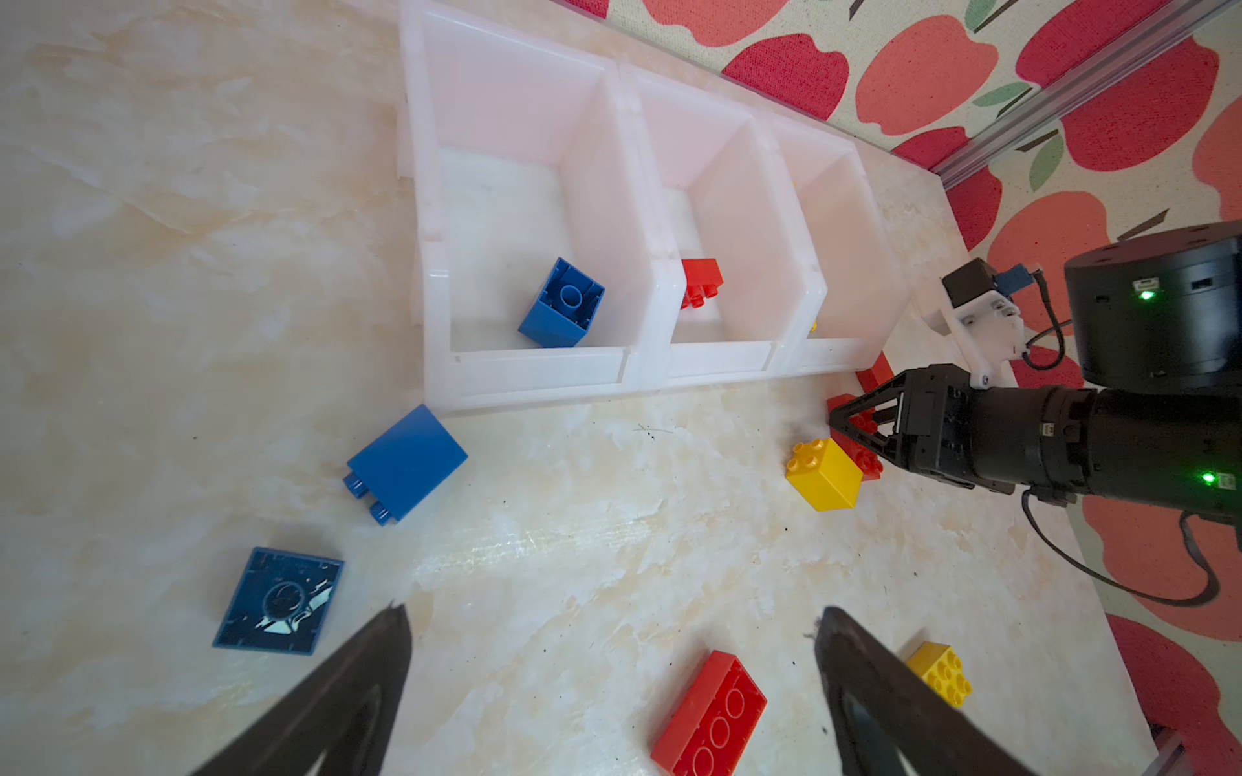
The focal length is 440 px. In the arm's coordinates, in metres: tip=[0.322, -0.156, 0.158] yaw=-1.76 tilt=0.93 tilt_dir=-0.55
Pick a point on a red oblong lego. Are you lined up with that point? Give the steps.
Red oblong lego: pixel (709, 718)
Where the gripper would land, going straight down: (478, 594)
Offset right in the image ≈ 0.123 m
Offset up in the image ≈ -0.059 m
Image right, in the arm's axes = (cos(yaw), sin(yaw)) = (cos(-1.76), sin(-1.76)) = (-0.188, -0.982)
Image up, in the arm's axes = (-sin(yaw), cos(yaw)) = (0.982, -0.188)
Move = offset right × image right + offset up × image up = 0.123 × (-0.188, -0.982) + (-0.059) × (0.982, -0.188) = (-0.081, -0.110) m
New position = tip + move = (0.322, -0.156) + (-0.081, -0.110) = (0.241, -0.266) m
Length of the move = √((-0.081)² + (-0.110)²) = 0.137 m
Lined up (within 0.02 m)? 0.137 ≥ 0.02, so no
